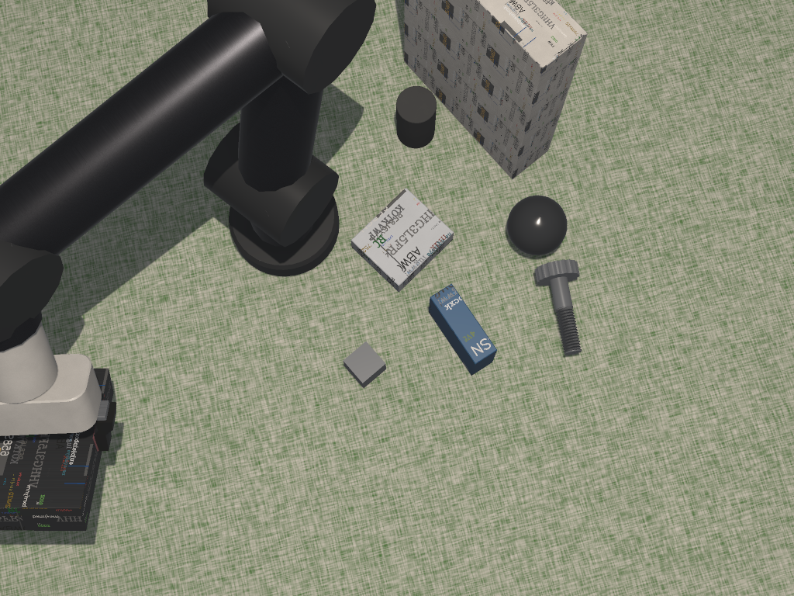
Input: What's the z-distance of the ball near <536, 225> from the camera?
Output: about 119.9 centimetres
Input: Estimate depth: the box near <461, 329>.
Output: about 116.7 centimetres
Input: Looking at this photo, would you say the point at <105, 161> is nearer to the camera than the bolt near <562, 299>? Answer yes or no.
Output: yes
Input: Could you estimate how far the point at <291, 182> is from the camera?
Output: about 107.2 centimetres
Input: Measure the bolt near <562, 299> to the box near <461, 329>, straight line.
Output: about 12.5 centimetres
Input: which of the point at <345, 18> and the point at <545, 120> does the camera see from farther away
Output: the point at <545, 120>
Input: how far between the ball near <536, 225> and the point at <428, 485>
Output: about 30.4 centimetres
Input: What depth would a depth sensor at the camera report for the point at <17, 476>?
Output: about 103.1 centimetres
